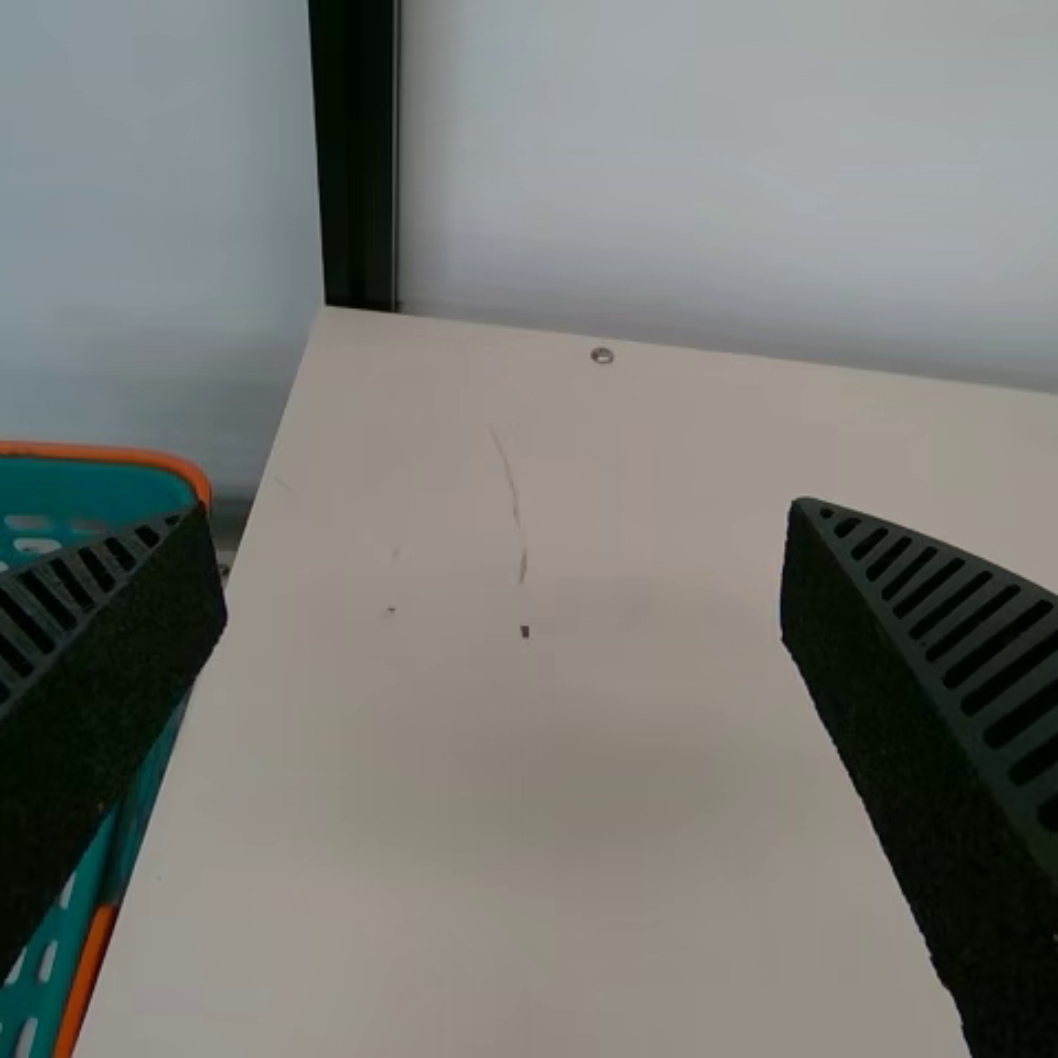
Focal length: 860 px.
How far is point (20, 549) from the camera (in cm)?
50.0
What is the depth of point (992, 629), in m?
0.087
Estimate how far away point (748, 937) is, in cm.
29.9
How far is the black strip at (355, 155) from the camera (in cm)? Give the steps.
Actual size ≈ 4.0 cm
Opposite edges: (318, 155), (395, 155)
Size in the image = 395 − 318 = 77 px
Distance = focal length × actual size ÷ size in the image = 860 × 4.0 ÷ 77 = 44.7 cm
